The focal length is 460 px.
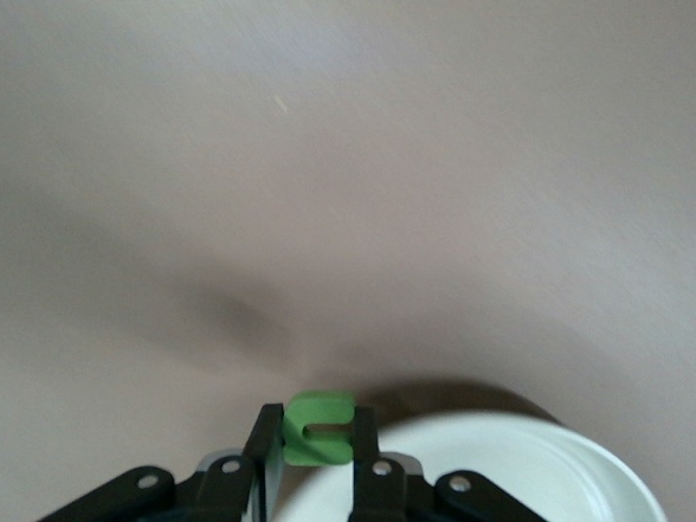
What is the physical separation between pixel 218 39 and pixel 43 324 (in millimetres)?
146

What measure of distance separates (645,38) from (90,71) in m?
0.22

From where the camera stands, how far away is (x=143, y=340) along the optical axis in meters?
0.21

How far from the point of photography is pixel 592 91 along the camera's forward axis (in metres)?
0.19

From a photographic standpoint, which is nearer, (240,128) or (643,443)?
(240,128)

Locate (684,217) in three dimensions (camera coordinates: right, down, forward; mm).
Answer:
(150, -20, 202)

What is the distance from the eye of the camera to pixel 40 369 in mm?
208

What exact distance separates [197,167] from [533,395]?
18.6 cm

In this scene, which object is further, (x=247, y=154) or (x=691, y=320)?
(x=691, y=320)

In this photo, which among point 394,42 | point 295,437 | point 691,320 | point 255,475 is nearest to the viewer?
point 255,475

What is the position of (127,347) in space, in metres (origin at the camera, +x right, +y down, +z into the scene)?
(-0.100, 0.039, 0.207)

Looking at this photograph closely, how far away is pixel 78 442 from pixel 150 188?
0.419 feet

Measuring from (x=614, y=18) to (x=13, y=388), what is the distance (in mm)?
306

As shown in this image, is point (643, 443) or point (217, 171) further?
point (643, 443)

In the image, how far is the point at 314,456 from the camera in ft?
0.49

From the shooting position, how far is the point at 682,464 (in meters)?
0.23

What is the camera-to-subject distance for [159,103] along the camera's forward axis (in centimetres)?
18.6

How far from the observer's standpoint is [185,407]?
0.702ft

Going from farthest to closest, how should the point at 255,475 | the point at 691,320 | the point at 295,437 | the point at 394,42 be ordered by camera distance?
the point at 691,320
the point at 394,42
the point at 295,437
the point at 255,475

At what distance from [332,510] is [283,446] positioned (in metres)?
0.09

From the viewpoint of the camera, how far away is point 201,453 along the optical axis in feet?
0.72

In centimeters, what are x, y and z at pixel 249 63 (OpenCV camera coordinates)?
(-3.9, -7.9, 18.4)

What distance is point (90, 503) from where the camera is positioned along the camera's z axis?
0.335 ft
